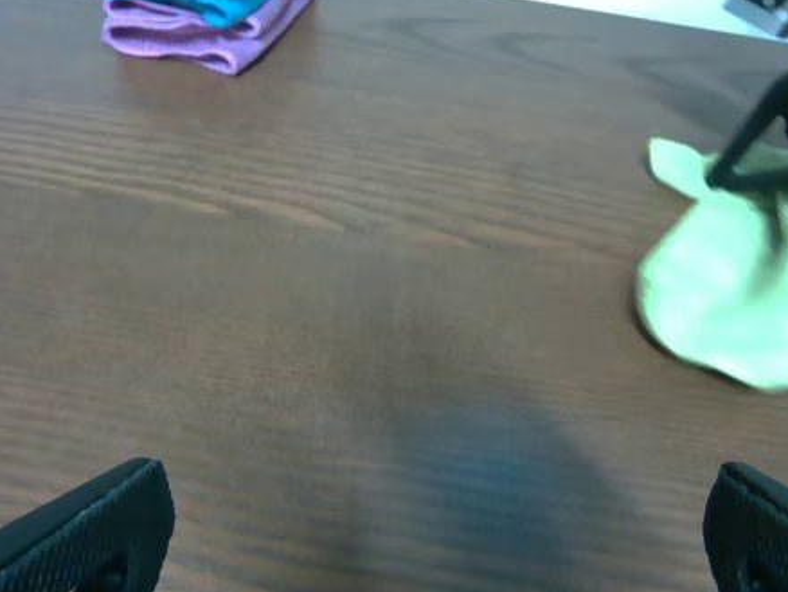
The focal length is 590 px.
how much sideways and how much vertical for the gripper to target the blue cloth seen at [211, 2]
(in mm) Move the gripper 142 mm left and 72 mm up.
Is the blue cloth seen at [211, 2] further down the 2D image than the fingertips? No.
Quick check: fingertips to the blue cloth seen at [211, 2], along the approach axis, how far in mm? About 342 mm.
